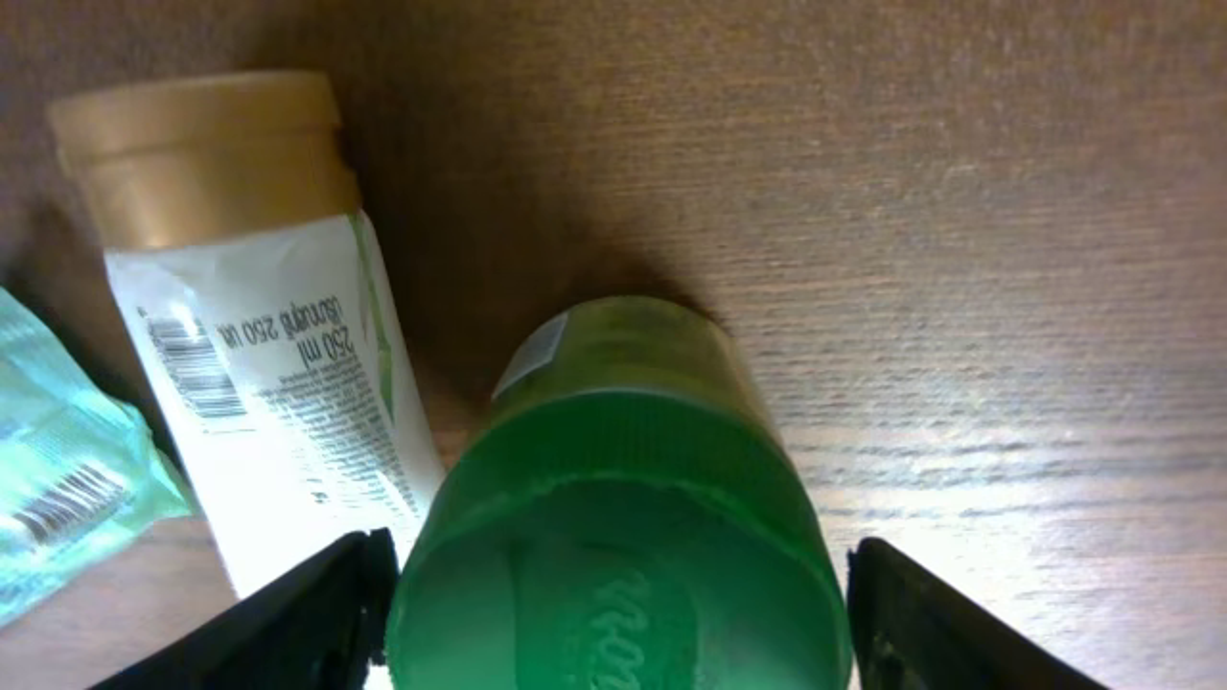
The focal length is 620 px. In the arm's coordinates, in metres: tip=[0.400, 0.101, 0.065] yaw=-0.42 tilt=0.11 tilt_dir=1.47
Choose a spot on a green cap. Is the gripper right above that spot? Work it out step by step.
Green cap: pixel (614, 518)
Going straight down, the gripper lands at: (606, 571)
Error right in the picture ~ 0.001 m
Error up in the picture ~ 0.017 m
Picture right, in the arm's axes = (cos(yaw), sin(yaw)) = (cos(-0.42), sin(-0.42)) = (0.913, -0.408)
Picture up, in the arm's axes = (-sin(yaw), cos(yaw)) = (0.408, 0.913)
Move = error right * picture right + error up * picture up = 0.001 * (0.913, -0.408) + 0.017 * (0.408, 0.913) = (0.008, 0.015) m
Target = tip + move = (0.400, 0.101) + (0.008, 0.015) = (0.408, 0.116) m
Distance to move = sqrt(0.008**2 + 0.015**2) = 0.017 m
Lined up (within 0.02 m)? 0.017 < 0.02, so yes
